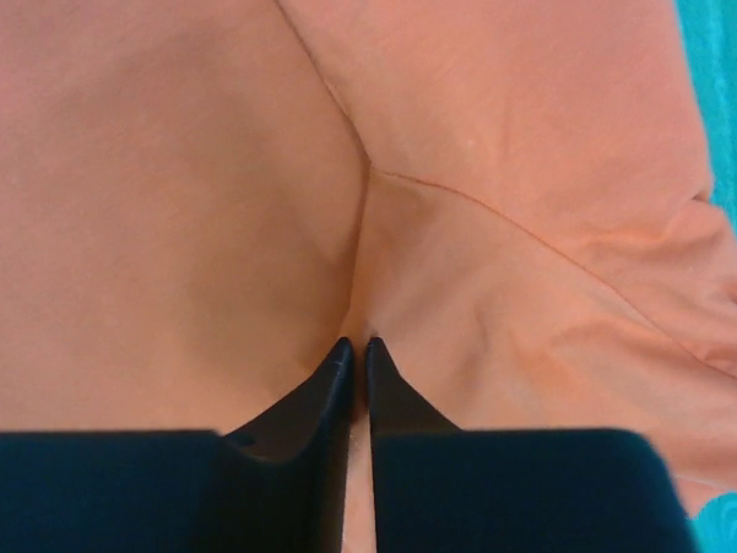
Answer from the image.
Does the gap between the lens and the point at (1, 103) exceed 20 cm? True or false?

false

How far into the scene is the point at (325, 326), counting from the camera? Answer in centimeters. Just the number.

16.1

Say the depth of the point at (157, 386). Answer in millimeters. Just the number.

159

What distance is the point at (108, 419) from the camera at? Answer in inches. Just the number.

6.4

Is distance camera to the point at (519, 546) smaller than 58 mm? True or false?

true

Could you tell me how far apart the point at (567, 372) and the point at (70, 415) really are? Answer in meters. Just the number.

0.172

